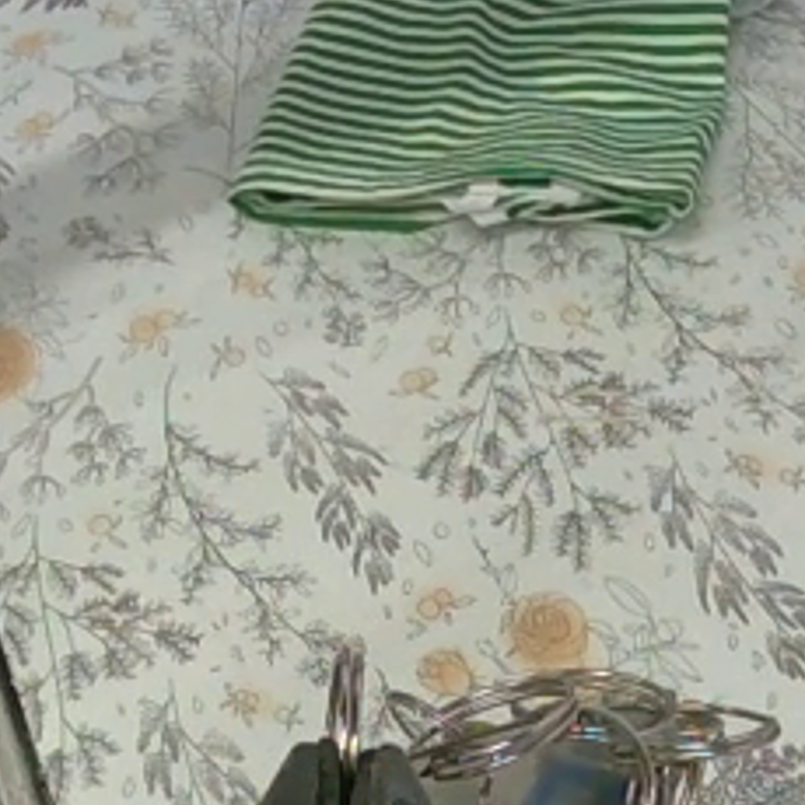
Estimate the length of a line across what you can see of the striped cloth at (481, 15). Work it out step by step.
True size: about 18.3 cm
Endpoints: (318, 5), (727, 31)
Apparent size = sqrt((727 - 318)^2 + (31 - 5)^2) = 410 px
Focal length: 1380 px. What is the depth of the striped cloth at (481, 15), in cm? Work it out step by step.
Distance from the camera = focal length * true size / apparent size = 1380 * 18.3 / 410 = 61.6 cm
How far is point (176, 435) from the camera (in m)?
0.534
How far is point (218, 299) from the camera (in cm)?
56.4
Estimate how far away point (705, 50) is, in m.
0.583
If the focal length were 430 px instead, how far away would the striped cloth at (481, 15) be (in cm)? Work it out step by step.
Distance from the camera = focal length * true size / apparent size = 430 * 18.3 / 410 = 19.2 cm
